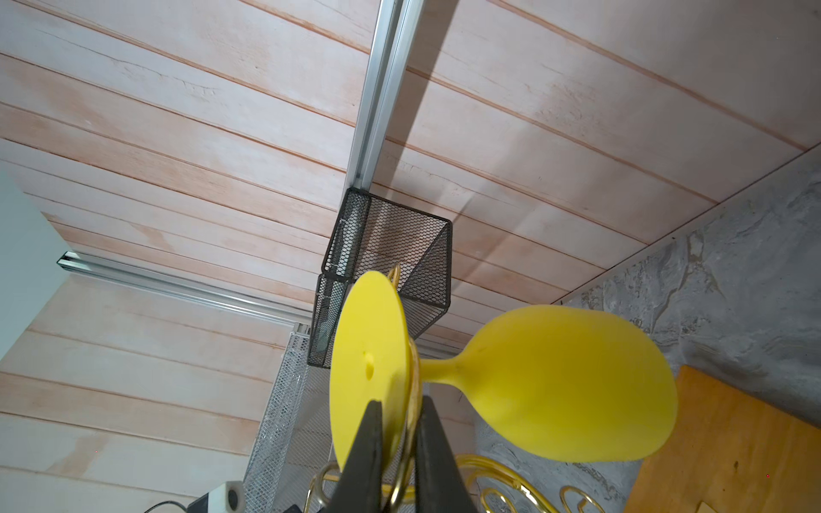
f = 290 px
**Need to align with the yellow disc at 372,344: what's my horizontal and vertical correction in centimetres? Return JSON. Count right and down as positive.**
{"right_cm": -0.9, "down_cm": -1.4}

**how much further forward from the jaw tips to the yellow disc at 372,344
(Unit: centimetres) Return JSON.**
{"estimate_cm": 1.6}

